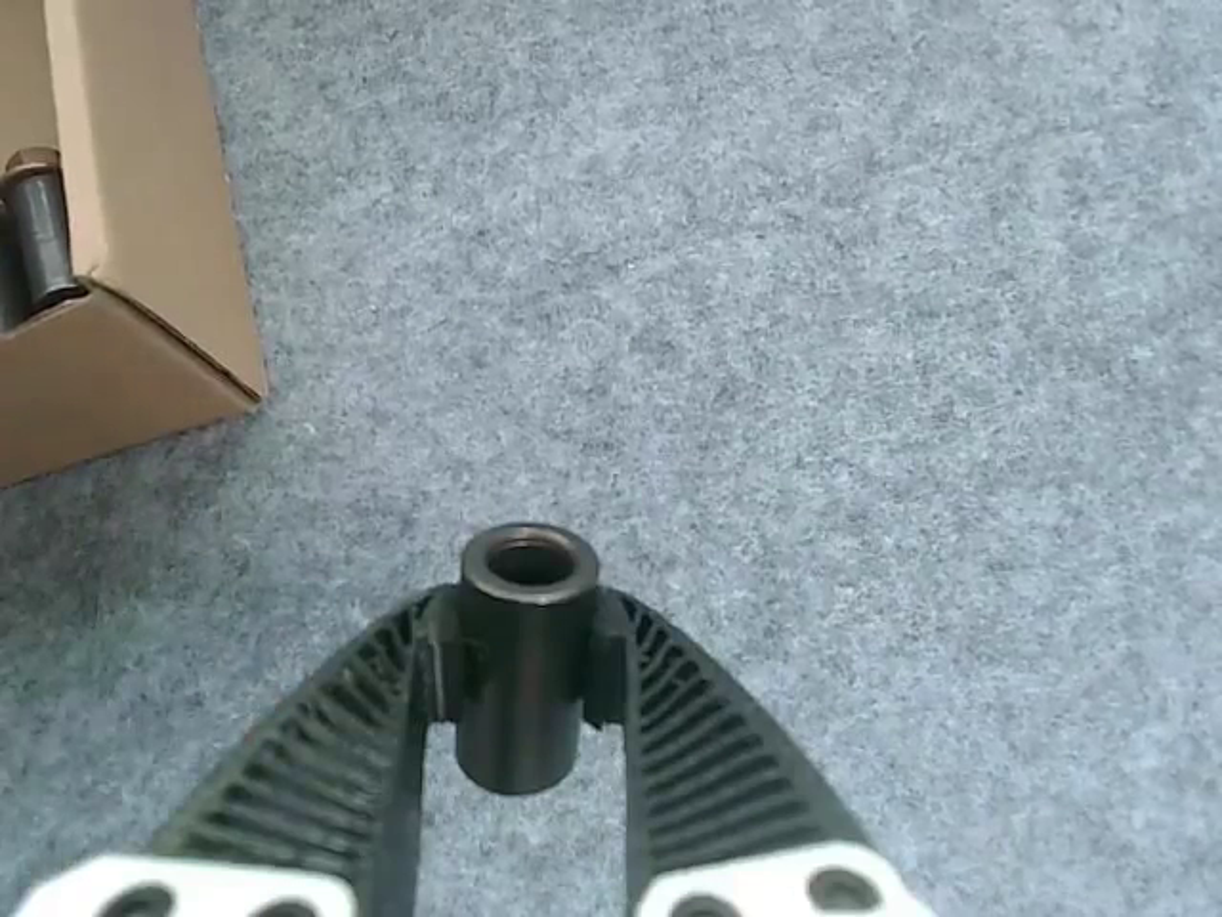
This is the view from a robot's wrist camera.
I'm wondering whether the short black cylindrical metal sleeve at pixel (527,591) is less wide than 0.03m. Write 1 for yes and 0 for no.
1
